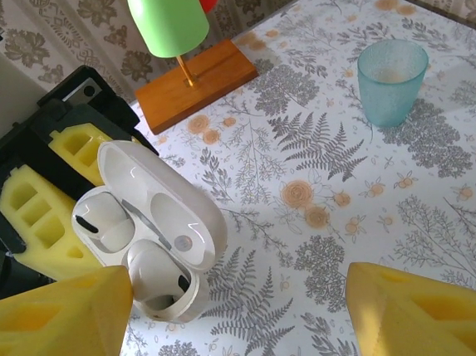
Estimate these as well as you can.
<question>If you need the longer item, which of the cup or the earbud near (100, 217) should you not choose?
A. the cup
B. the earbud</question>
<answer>B.</answer>
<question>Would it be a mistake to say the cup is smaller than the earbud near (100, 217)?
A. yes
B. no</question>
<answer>A.</answer>
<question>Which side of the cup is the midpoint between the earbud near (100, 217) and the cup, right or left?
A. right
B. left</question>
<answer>B.</answer>
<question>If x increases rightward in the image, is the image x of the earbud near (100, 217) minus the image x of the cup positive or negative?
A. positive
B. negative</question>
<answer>B.</answer>
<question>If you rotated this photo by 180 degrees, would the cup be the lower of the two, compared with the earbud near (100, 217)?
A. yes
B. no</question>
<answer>A.</answer>
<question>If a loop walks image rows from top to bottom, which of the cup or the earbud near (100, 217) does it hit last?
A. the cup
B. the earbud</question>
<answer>B.</answer>
